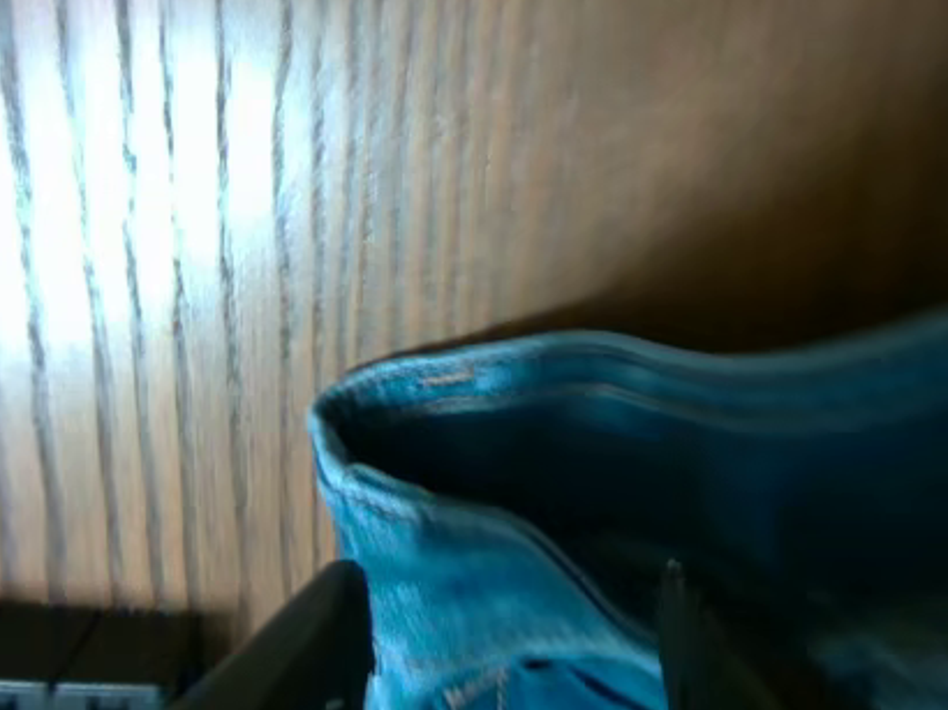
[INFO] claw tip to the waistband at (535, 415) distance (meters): 0.04
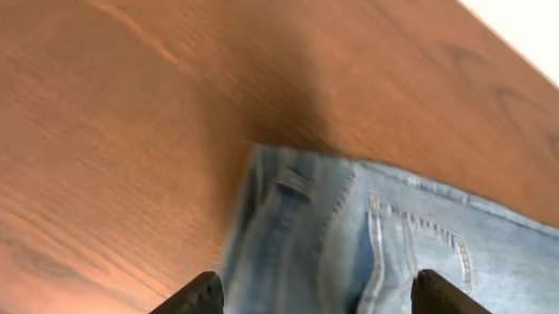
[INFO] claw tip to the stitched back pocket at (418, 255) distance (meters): 0.31
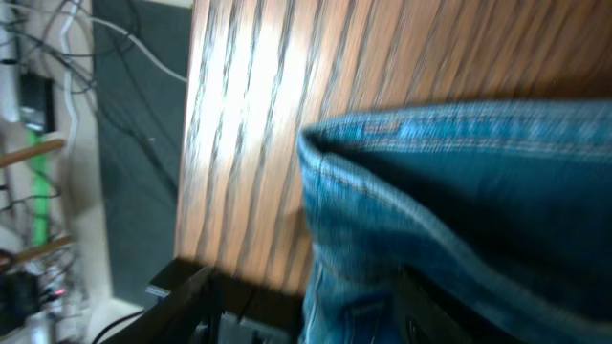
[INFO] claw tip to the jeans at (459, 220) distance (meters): 0.05
